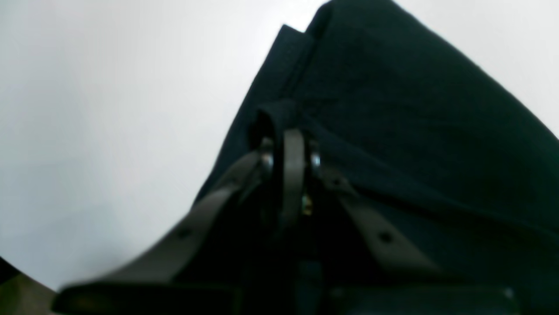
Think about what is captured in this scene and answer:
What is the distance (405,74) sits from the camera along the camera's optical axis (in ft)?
0.492

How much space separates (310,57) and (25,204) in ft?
0.615

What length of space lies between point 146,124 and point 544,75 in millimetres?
273

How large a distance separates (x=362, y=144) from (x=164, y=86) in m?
0.126

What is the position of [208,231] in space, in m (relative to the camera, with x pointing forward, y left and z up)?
(0.063, 0.020, -0.019)

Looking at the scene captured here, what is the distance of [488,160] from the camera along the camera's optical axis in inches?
6.29

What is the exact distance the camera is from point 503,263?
168mm

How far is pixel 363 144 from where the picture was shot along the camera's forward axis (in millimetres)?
155

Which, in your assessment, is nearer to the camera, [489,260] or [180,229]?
[180,229]

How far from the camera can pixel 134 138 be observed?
0.456 feet

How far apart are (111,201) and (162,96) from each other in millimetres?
69

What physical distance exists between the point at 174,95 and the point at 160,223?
3.03 inches

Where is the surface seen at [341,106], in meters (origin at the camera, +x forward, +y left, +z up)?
(0.149, -0.036, 0.034)

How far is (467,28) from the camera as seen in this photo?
16.1 cm

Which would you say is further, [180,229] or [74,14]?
[74,14]

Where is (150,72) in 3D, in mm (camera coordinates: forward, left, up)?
(137, 78, 51)

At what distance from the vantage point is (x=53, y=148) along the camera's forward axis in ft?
0.440

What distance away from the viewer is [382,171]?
155 mm

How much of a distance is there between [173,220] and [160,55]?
3.82 inches

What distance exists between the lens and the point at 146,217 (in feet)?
0.464

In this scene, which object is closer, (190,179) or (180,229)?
(180,229)
